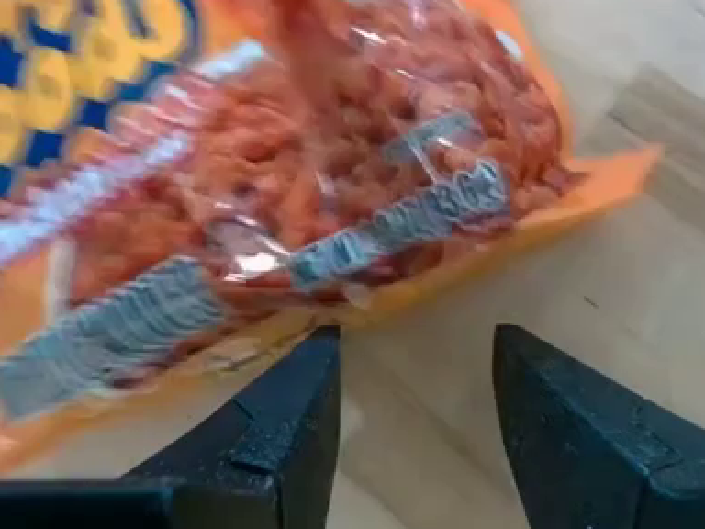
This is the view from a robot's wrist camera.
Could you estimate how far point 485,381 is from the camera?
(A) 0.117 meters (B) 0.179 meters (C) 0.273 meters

A

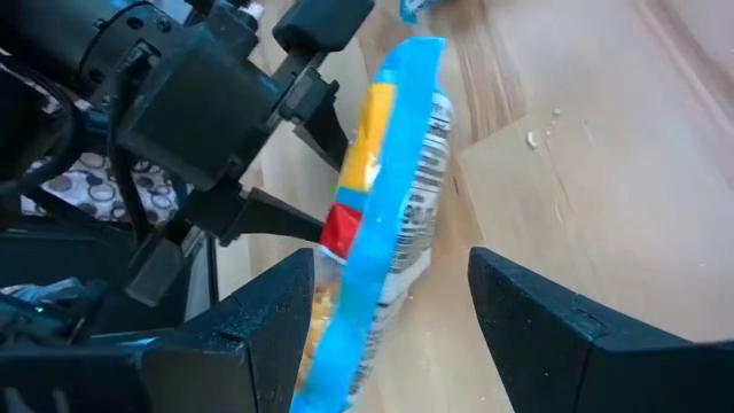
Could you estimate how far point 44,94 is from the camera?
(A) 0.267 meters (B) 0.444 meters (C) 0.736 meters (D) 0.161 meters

D

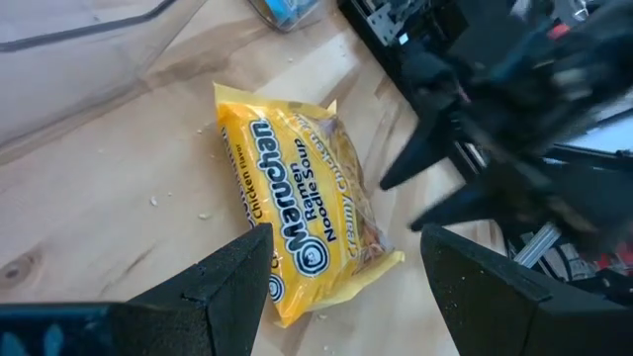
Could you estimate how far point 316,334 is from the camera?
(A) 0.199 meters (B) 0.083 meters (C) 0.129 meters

A

